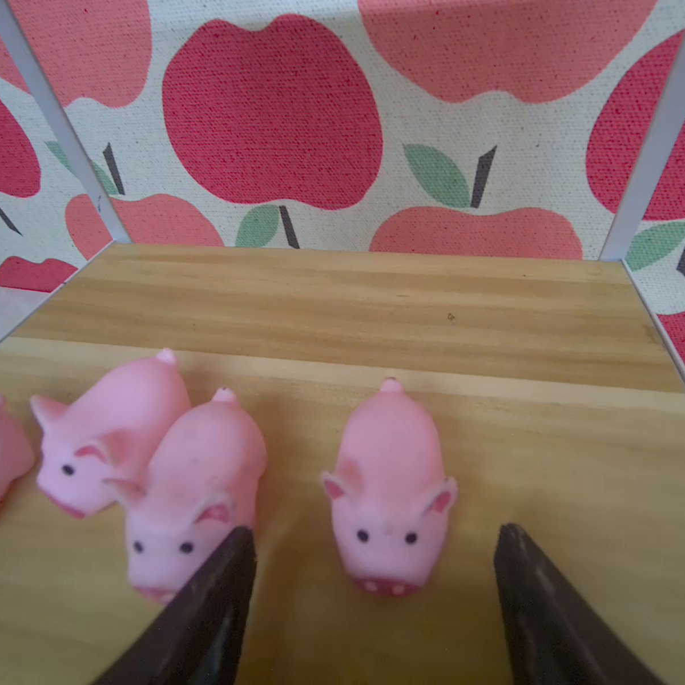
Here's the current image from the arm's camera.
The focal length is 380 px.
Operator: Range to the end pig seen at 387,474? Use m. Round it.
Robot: About 0.09 meters.
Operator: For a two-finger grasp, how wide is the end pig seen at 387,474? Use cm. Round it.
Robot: About 3 centimeters.
